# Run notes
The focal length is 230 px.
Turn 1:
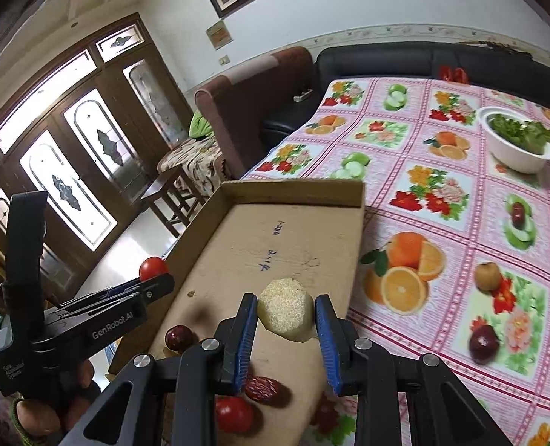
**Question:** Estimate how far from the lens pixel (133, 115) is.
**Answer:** 236.4 cm

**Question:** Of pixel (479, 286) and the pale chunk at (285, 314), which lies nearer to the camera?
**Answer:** the pale chunk at (285, 314)

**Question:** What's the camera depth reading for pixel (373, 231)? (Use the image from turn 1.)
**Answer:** 23.5 cm

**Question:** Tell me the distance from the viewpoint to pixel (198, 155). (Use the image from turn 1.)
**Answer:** 190.7 cm

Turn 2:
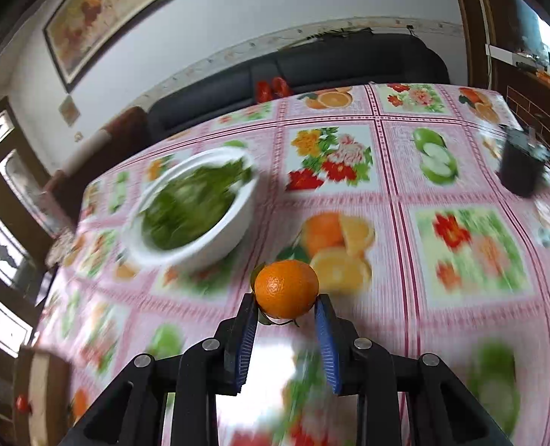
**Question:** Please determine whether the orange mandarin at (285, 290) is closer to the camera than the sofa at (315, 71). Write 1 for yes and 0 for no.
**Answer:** 1

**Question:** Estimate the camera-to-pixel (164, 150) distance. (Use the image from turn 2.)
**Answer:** 35.0 cm

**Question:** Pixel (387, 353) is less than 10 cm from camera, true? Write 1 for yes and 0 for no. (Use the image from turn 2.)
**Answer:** 1

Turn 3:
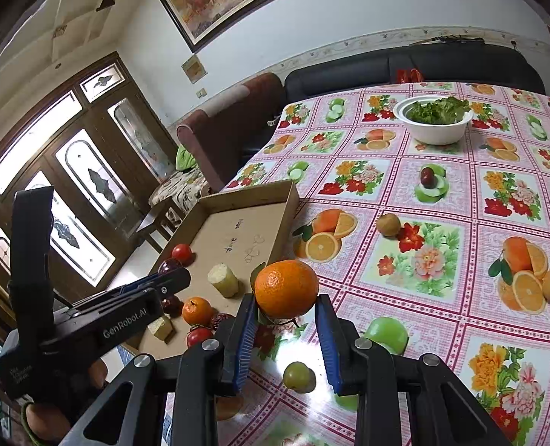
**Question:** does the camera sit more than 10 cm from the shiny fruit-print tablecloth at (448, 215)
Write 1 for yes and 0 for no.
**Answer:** 1

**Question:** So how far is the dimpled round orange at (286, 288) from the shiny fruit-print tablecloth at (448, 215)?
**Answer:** 22.8 cm

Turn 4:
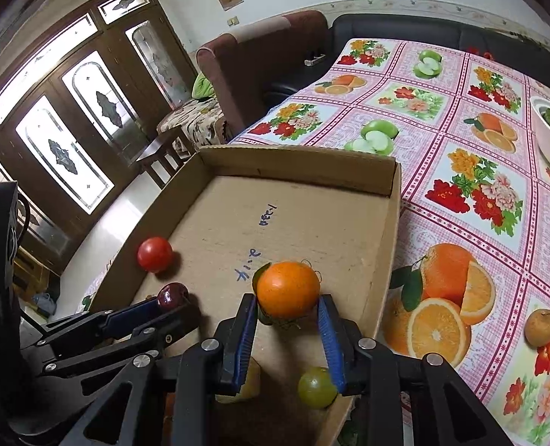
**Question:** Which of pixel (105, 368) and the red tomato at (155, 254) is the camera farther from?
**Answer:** the red tomato at (155, 254)

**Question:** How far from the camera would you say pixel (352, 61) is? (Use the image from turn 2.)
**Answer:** 91.9 cm

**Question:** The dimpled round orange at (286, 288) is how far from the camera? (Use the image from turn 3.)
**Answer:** 10.9 cm

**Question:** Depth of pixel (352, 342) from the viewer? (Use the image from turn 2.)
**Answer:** 7.7 cm

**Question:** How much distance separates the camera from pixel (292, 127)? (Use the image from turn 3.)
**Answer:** 58.5 cm

